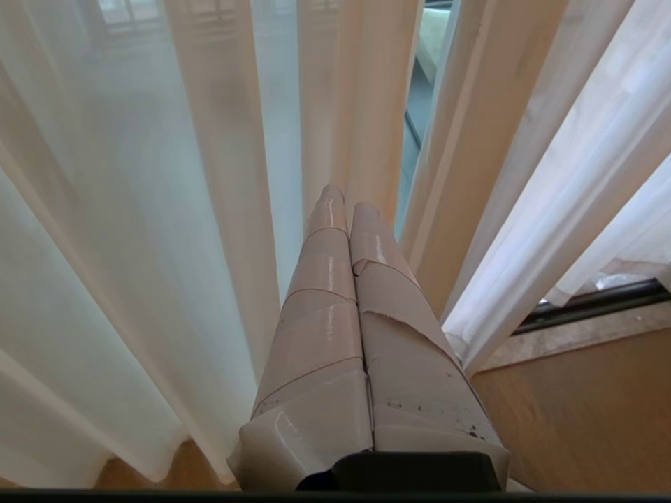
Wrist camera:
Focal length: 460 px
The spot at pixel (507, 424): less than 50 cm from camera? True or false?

False.

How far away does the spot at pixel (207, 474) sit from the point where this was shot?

106.1 cm.

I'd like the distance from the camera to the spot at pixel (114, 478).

103.0 cm.

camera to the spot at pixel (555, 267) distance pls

84.6 cm.

